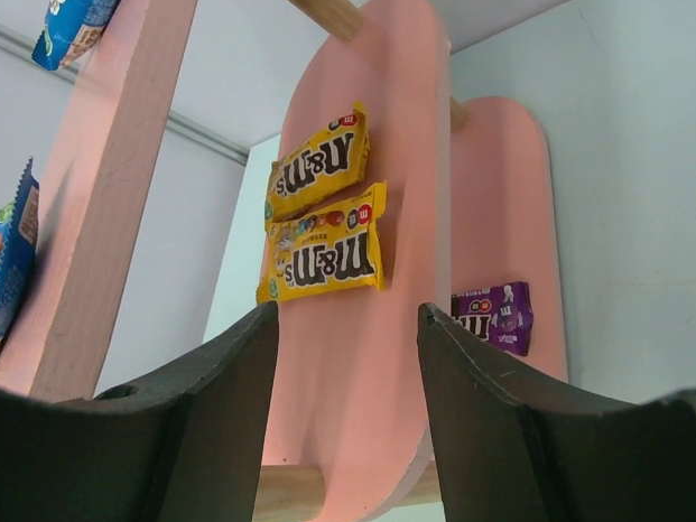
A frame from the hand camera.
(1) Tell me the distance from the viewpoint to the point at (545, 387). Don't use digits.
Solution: Eight centimetres
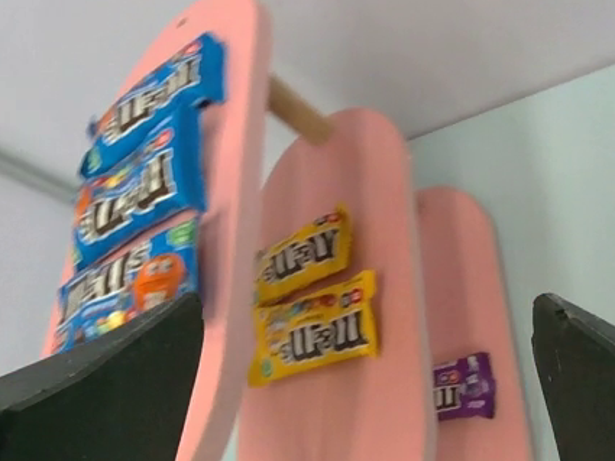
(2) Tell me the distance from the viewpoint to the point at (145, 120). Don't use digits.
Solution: Thirty-seven centimetres
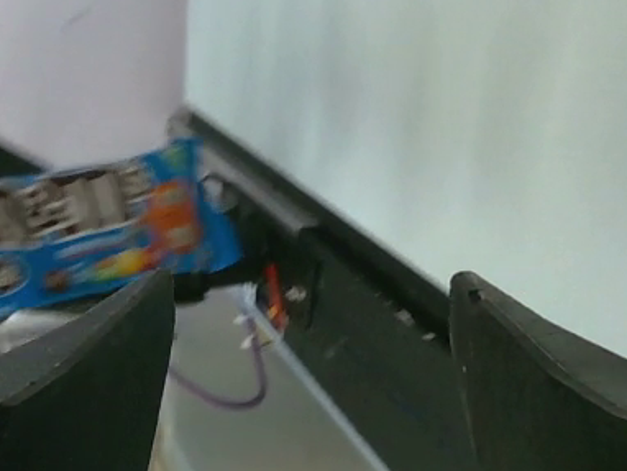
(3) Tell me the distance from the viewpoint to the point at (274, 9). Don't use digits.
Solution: Fifty-five centimetres
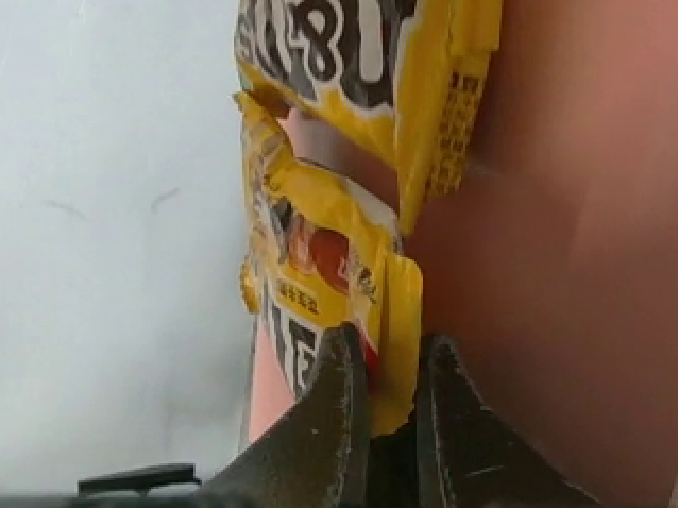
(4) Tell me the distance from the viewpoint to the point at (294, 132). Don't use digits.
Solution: Twenty-two centimetres
